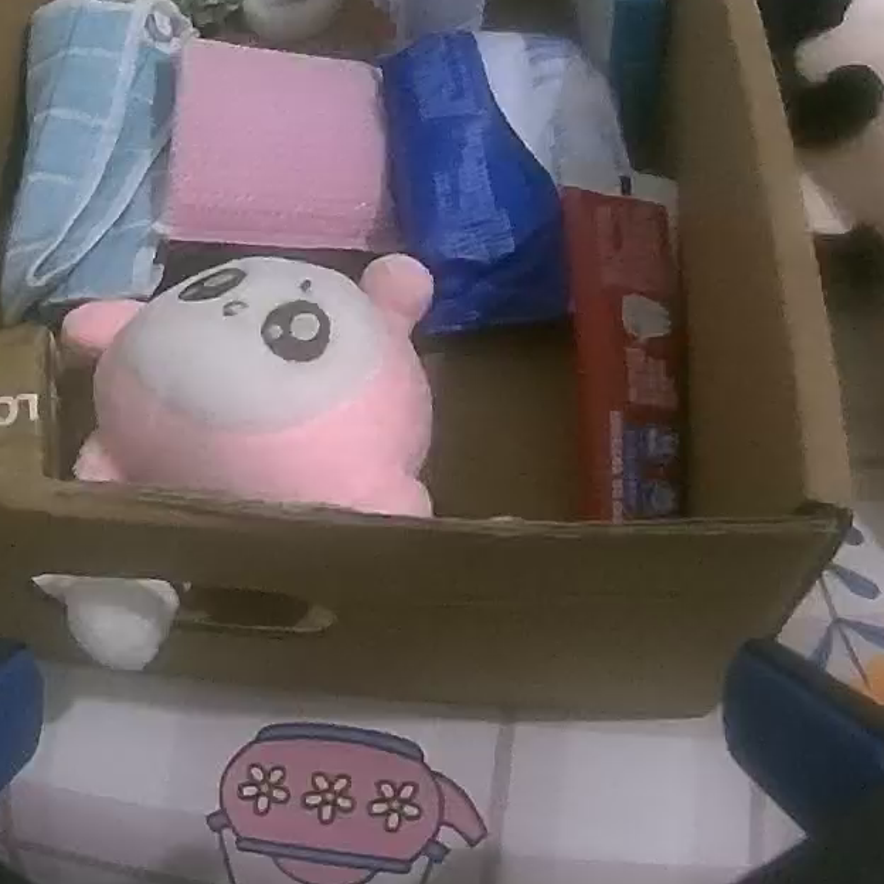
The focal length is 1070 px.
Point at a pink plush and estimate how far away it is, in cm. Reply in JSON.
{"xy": [255, 387], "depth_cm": 26.6}
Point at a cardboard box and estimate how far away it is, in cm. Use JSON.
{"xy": [779, 231], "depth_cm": 23.8}
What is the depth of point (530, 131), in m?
0.355
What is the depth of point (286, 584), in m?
0.233
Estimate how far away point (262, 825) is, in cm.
27.8
